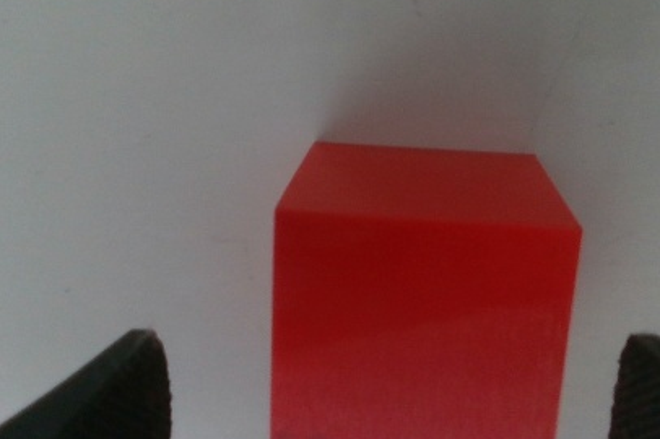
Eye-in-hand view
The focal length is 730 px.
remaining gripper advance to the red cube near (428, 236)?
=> 1.1 cm
